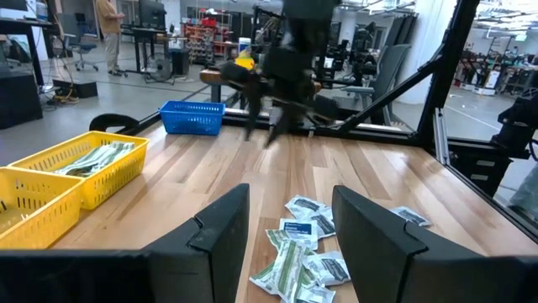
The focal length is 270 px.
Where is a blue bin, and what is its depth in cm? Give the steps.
Pixel: (193, 118)
Opposite edges: (161, 116), (221, 119)
Span in the image = sqrt((221 - 161)**2 + (119 - 116)**2) = 60 px
Real span ~ 14.1 cm
Distance from the camera = focal length * real span / span in the image = 270 * 14.1 / 60 = 63.5 cm
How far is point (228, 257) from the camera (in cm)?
6.9
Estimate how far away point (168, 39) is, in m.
3.957
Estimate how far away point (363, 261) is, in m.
0.081
